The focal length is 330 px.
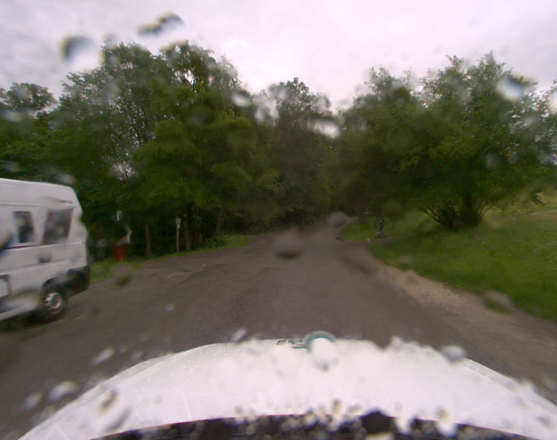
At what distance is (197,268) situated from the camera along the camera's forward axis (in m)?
11.6

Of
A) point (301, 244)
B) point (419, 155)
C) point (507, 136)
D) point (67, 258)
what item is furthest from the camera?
point (301, 244)

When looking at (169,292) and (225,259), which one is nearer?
(169,292)

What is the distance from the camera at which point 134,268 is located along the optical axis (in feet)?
44.6

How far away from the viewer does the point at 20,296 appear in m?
5.28

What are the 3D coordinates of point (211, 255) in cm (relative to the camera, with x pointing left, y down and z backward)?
(308, 164, -1563)

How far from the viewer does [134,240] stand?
99.2 ft

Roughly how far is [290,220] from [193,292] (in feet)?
125

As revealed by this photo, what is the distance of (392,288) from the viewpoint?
692 centimetres

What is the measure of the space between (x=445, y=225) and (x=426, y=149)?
156 inches

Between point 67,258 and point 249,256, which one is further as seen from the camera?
point 249,256

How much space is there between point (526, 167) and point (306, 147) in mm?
34164

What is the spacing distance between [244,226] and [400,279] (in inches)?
1176

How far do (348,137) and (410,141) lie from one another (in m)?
2.20

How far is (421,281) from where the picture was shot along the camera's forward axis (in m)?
8.15

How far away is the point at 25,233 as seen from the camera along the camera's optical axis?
554cm

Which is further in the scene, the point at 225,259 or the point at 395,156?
the point at 225,259

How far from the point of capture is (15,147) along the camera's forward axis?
2330 centimetres

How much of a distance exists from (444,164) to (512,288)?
19.0 ft

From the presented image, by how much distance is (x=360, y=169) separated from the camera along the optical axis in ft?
41.9

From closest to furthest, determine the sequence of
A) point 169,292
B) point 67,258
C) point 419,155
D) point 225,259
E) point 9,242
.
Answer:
1. point 9,242
2. point 67,258
3. point 169,292
4. point 419,155
5. point 225,259

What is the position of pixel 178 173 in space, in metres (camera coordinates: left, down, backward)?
(5.97, -2.77, -20.23)

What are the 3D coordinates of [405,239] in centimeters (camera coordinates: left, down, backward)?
(-596, 88, -1504)
